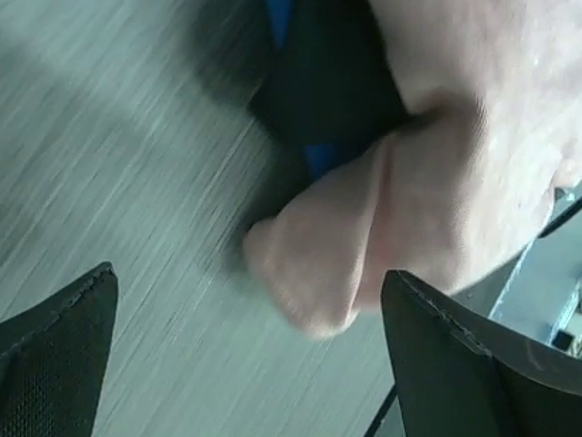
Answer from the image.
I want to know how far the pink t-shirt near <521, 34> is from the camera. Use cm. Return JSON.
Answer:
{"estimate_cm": 16.0}
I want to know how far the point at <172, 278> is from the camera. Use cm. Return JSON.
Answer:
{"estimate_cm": 20.3}
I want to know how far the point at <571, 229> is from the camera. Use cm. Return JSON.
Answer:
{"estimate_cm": 69.5}
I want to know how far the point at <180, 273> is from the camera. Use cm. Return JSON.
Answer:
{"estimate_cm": 20.5}
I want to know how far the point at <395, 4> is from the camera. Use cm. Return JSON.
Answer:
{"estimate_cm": 15.1}
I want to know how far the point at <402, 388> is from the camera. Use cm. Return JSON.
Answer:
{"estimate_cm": 12.9}
